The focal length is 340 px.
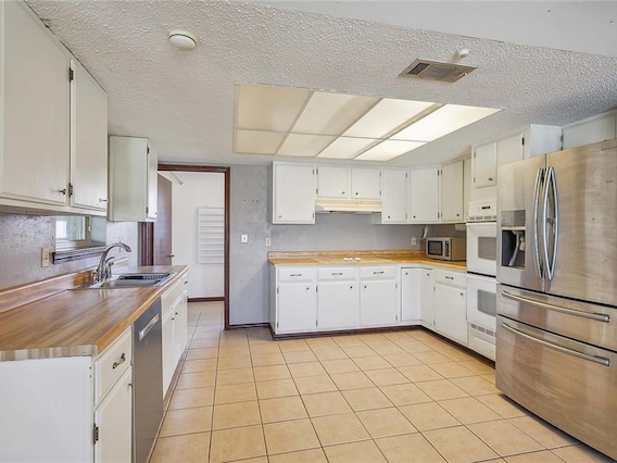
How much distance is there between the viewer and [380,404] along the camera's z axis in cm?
249

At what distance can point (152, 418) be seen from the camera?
1981 mm

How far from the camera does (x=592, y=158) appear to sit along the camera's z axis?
1.92 metres

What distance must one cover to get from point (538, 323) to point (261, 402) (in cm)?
200

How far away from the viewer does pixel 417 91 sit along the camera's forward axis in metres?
2.08

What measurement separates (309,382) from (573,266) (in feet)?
6.82

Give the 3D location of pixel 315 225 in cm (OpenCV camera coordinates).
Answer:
(10, -8, 473)

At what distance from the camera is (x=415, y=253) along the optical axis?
5.00m

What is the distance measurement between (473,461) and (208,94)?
2.64 metres

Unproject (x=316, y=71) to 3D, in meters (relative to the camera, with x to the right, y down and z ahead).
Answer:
(0.04, -0.85, 1.83)

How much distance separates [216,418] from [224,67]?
2.19m

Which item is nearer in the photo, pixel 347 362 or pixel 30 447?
pixel 30 447

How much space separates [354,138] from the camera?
3.18 m

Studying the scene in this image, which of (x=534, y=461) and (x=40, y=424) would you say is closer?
(x=40, y=424)

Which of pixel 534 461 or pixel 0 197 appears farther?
pixel 534 461

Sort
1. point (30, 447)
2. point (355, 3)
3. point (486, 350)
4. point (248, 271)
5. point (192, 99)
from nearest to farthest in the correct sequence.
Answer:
1. point (30, 447)
2. point (355, 3)
3. point (192, 99)
4. point (486, 350)
5. point (248, 271)

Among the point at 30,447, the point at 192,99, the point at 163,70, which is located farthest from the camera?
the point at 192,99

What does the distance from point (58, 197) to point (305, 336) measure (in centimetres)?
303

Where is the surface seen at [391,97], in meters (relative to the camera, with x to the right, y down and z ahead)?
(0.53, -0.85, 2.16)

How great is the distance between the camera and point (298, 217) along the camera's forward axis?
14.0ft

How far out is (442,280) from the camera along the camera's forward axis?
384 cm

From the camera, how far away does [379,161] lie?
418 centimetres

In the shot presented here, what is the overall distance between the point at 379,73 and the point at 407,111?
0.73 m
